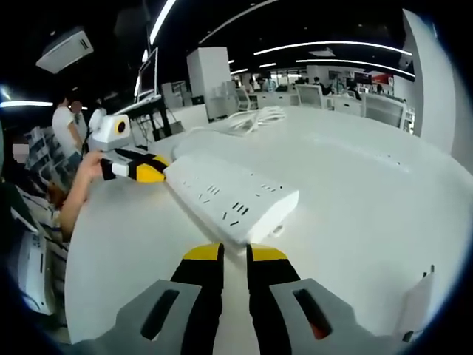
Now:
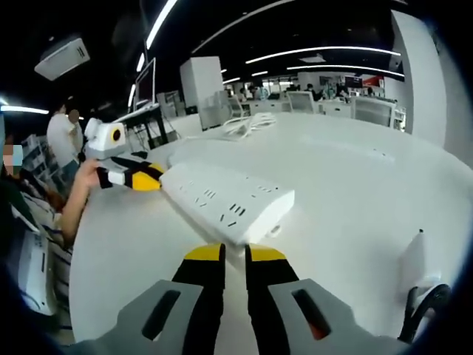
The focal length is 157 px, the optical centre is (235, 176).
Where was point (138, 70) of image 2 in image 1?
[143, 61]
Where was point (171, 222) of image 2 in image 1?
[166, 231]
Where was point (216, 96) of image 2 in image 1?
[223, 87]
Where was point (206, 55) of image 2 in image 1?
[214, 46]
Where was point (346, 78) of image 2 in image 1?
[356, 74]
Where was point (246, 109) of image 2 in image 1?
[253, 101]
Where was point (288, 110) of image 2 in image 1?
[296, 104]
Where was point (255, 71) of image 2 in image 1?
[263, 62]
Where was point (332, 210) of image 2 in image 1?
[340, 226]
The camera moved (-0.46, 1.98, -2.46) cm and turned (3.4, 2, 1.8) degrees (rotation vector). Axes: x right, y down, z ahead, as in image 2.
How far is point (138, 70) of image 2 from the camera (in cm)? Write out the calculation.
Match in image 1: (143, 61)
Lens distortion: too large to triangulate
Estimated depth ≈ 312.1 cm
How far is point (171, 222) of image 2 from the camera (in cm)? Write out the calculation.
Match in image 1: (166, 231)
Lens distortion: too large to triangulate
Estimated depth ≈ 19.1 cm
